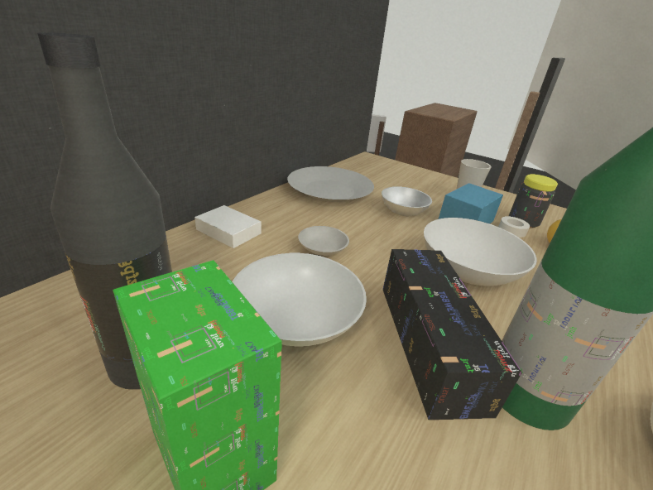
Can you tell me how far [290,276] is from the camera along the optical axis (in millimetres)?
501

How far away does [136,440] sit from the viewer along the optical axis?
309mm

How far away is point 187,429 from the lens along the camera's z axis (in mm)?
192

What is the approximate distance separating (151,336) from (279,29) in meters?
0.633

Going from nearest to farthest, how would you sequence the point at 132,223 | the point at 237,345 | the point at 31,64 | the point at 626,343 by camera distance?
the point at 237,345 < the point at 132,223 < the point at 626,343 < the point at 31,64

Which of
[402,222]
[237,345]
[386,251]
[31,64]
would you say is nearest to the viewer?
[237,345]

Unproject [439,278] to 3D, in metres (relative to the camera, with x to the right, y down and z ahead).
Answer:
(0.138, 0.041, 0.435)

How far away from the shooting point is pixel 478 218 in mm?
670

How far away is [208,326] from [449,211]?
595 millimetres

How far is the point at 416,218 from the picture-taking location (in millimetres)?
740

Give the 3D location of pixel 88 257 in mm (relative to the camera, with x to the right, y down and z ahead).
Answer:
(-180, 9, 268)

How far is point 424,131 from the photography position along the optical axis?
68.47 inches

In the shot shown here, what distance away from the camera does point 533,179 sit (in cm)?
71.6

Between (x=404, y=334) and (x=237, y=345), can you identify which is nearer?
(x=237, y=345)

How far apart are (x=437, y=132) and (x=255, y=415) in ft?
5.633

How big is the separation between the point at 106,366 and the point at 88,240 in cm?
15.1

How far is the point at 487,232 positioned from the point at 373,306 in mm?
278

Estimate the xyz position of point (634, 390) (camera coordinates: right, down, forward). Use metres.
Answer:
(0.352, 0.166, 0.407)

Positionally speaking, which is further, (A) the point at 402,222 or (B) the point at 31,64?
(A) the point at 402,222

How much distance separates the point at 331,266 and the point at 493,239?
31.2 centimetres

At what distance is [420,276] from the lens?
0.436 m

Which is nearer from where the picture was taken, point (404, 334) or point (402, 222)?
point (404, 334)

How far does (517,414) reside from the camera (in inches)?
14.14
